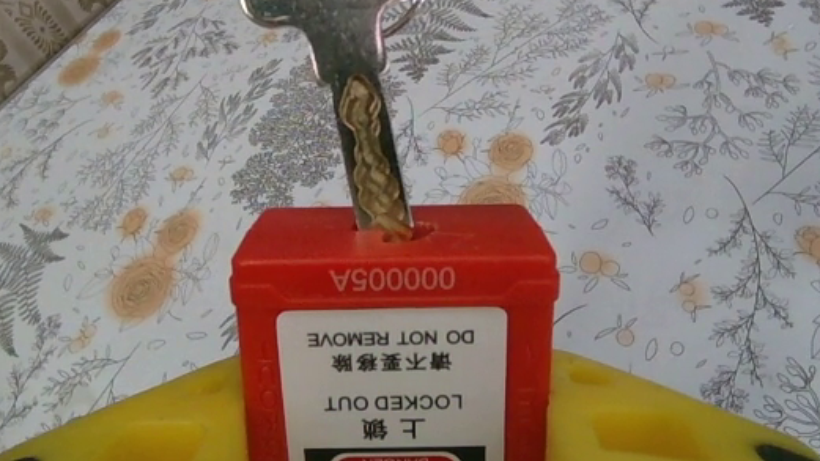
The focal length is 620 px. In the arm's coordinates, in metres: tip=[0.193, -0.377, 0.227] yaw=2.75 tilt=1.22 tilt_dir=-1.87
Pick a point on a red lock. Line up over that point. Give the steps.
Red lock: at (394, 254)
Spot straight below the gripper: (394, 384)
Error right in the image ~ 0.007 m
Error up in the image ~ 0.003 m
Image right, in the arm's axes = (cos(yaw), sin(yaw)) = (cos(2.75), sin(2.75)) = (-0.924, 0.382)
Image up, in the arm's axes = (-sin(yaw), cos(yaw)) = (-0.382, -0.924)
Move = error right * image right + error up * image up = 0.007 * (-0.924, 0.382) + 0.003 * (-0.382, -0.924) = (-0.008, 0.000) m
Goal = tip + move = (0.193, -0.377) + (-0.008, 0.000) = (0.185, -0.377) m
Length of the move = sqrt((-0.008)**2 + 0.000**2) = 0.008 m
Already lined up (within 0.02 m)? 0.008 < 0.02, so yes
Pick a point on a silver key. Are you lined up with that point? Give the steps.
Silver key: at (350, 63)
Spot straight below the gripper: (394, 384)
Error right in the image ~ 0.005 m (as if seen from straight overhead; perspective puts the point's pixel left of the landing spot)
Error up in the image ~ 0.025 m
Image right, in the arm's axes = (cos(yaw), sin(yaw)) = (cos(2.75), sin(2.75)) = (-0.924, 0.382)
Image up, in the arm's axes = (-sin(yaw), cos(yaw)) = (-0.382, -0.924)
Move = error right * image right + error up * image up = 0.005 * (-0.924, 0.382) + 0.025 * (-0.382, -0.924) = (-0.014, -0.021) m
Goal = tip + move = (0.193, -0.377) + (-0.014, -0.021) = (0.179, -0.398) m
Length of the move = sqrt((-0.014)**2 + (-0.021)**2) = 0.025 m
Lined up (within 0.02 m)? 0.025 >= 0.02, so no
